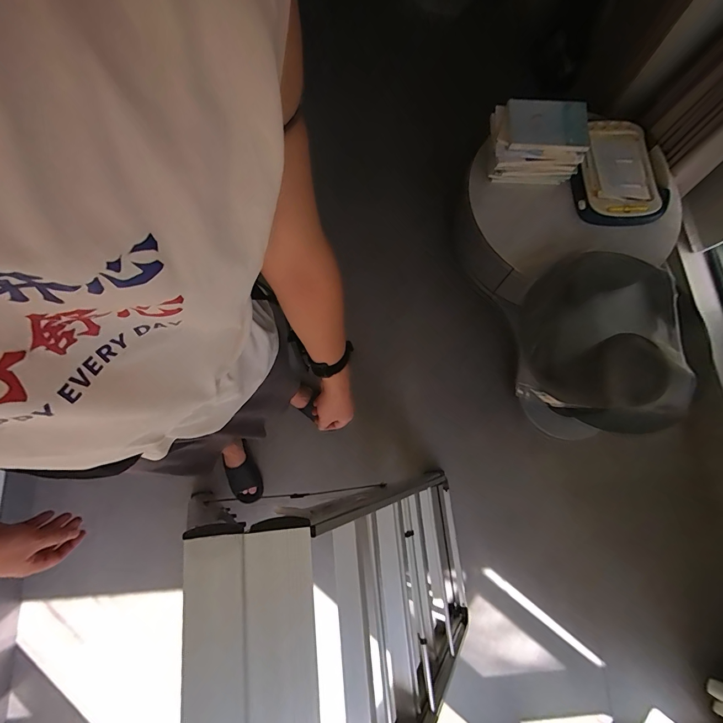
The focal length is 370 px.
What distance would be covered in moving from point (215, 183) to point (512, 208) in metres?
1.44

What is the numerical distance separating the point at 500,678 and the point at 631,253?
4.978 feet

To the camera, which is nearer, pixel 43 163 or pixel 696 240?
pixel 43 163

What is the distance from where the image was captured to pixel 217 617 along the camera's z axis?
45.7 centimetres

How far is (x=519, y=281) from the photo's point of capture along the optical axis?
1317 mm

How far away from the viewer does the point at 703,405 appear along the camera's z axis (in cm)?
143.1

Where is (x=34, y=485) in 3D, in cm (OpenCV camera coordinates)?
(-113.9, 43.2, 128.3)

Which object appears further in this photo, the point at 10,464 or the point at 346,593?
the point at 346,593

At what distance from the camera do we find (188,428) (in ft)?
1.81

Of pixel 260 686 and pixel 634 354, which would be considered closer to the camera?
pixel 260 686

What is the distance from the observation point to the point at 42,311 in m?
0.25

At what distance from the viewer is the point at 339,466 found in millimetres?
1384

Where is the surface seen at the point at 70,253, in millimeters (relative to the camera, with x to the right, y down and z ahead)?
(-162, -60, 206)

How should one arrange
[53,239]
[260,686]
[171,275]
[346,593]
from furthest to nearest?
[346,593]
[260,686]
[171,275]
[53,239]

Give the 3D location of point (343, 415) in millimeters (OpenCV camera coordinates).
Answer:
(-33, 100, 684)

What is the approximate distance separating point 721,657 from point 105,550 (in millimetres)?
2150

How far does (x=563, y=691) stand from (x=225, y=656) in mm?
1398

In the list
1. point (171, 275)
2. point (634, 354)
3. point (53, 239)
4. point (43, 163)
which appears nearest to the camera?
point (43, 163)

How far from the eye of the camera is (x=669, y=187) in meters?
1.33

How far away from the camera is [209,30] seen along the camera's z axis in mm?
176

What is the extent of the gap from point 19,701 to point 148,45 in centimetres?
190.5

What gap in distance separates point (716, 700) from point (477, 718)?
781 mm

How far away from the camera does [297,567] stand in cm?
46.6
